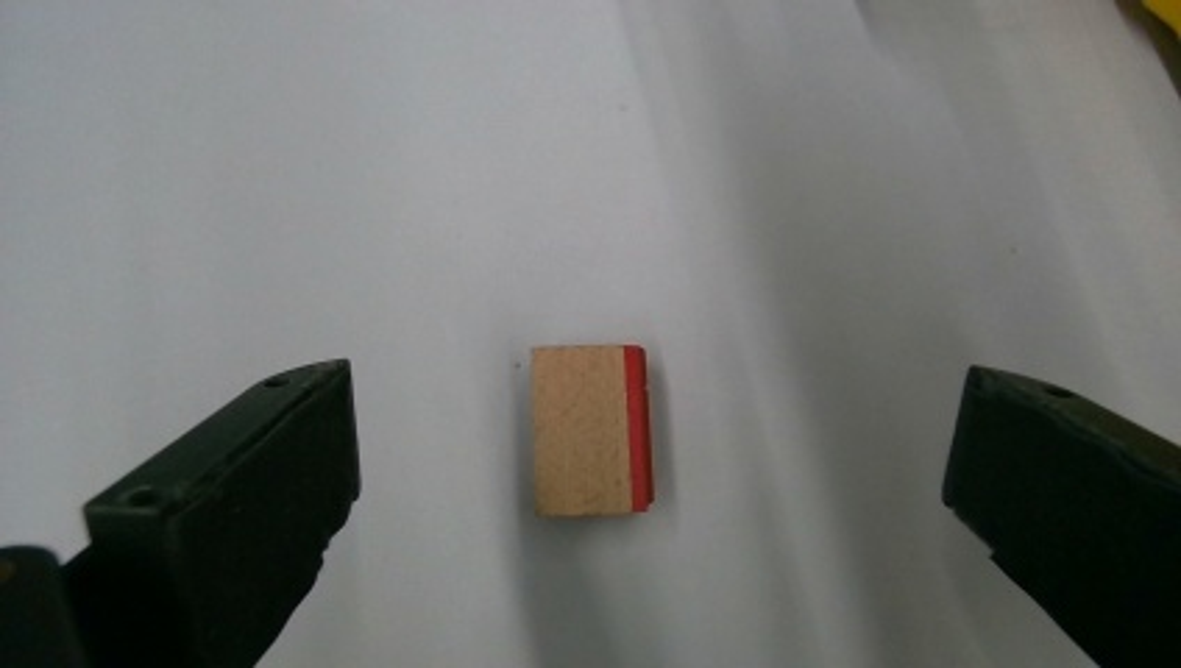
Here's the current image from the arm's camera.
Quick question, how long is the wooden block at pixel (591, 438)? Measure in centimeters. Number only.
=> 3.5
Would the wooden block at pixel (591, 438) make it through a 4 cm-wide passage? Write 1 for yes and 0 for no.
=> 1
Depth estimate for the wooden block at pixel (591, 438), please. Measure in centimeters. Number only.
=> 12.8
